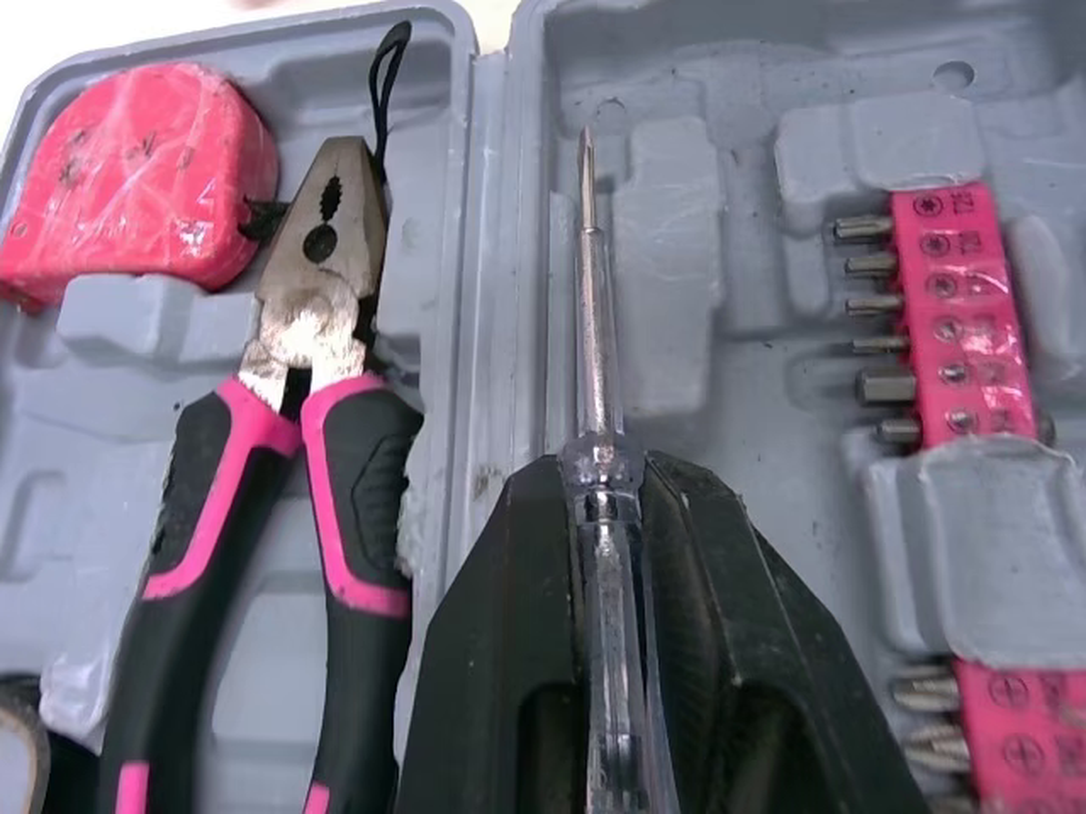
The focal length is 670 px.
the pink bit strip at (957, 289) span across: 0.7 in
